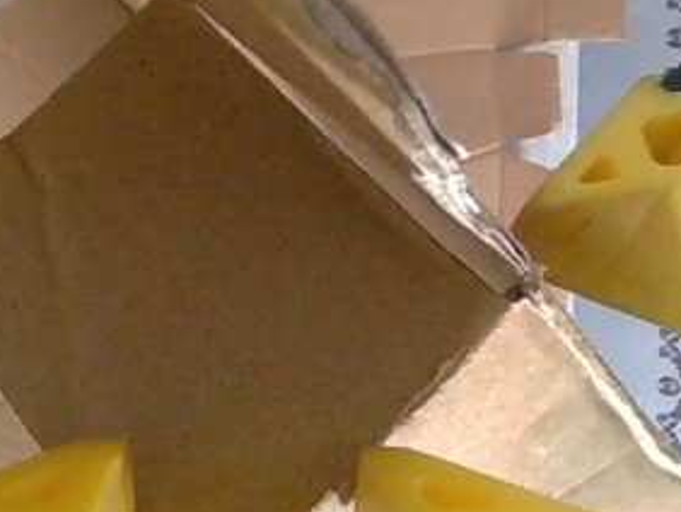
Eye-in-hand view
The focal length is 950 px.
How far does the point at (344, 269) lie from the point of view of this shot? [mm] 95 millimeters.
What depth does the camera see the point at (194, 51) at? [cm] 10.5 centimeters.
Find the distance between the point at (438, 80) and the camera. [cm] 43.2 centimeters.
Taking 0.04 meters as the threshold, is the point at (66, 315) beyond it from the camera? Yep.
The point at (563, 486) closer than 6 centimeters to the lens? Nope.
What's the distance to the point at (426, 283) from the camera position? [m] 0.093 meters.
